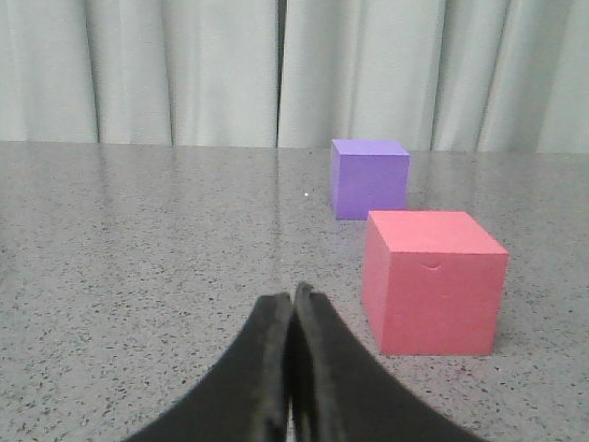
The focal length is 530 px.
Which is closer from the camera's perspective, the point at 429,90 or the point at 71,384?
the point at 71,384

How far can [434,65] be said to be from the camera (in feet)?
2.244

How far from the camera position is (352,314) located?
0.319 m

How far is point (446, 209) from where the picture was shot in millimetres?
502

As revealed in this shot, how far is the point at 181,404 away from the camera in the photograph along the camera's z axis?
74mm

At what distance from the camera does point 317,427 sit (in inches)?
3.03

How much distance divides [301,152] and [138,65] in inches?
9.35

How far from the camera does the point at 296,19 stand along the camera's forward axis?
65.9cm

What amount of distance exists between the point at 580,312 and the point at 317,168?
355mm

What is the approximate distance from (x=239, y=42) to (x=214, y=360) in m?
0.500

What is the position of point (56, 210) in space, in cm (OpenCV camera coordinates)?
(-21.3, -1.0, 47.2)

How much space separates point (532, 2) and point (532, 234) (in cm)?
37.1

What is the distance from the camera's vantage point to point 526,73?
69.9cm

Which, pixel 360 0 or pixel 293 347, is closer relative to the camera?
pixel 293 347

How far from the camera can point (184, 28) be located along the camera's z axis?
2.192ft

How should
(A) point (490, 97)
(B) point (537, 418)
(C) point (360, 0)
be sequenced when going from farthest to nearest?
(A) point (490, 97), (C) point (360, 0), (B) point (537, 418)

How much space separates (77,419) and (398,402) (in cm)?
20.2

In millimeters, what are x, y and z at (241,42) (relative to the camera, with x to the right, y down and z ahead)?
(-68, -229, 672)

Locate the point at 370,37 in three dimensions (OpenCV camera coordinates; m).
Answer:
(0.097, -0.236, 0.674)

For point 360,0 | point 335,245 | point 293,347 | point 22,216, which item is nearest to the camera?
point 293,347

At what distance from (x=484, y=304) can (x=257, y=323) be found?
0.652 feet

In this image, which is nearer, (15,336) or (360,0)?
(15,336)

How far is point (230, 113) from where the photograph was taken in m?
0.706
